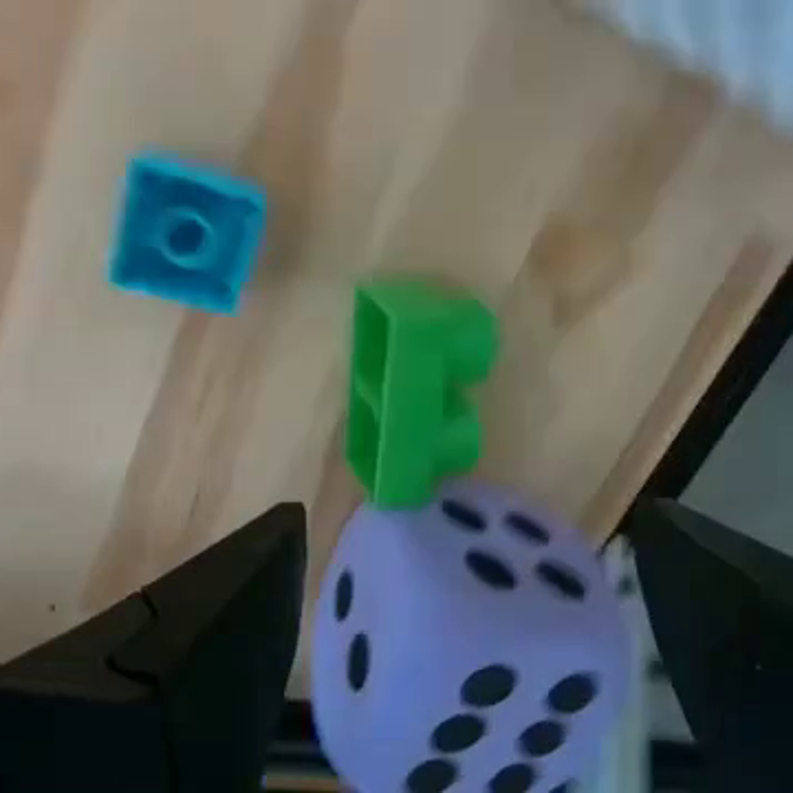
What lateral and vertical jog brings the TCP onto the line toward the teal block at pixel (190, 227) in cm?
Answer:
Left by 6.5cm and up by 3.6cm
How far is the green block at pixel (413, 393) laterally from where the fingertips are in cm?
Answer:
Left by 1.1cm
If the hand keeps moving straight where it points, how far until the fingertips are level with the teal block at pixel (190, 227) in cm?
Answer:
About 8.1cm
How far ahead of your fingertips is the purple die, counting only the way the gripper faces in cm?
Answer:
About 5.7cm
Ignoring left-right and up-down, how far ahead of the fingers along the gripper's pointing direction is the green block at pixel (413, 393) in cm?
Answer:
About 9.1cm
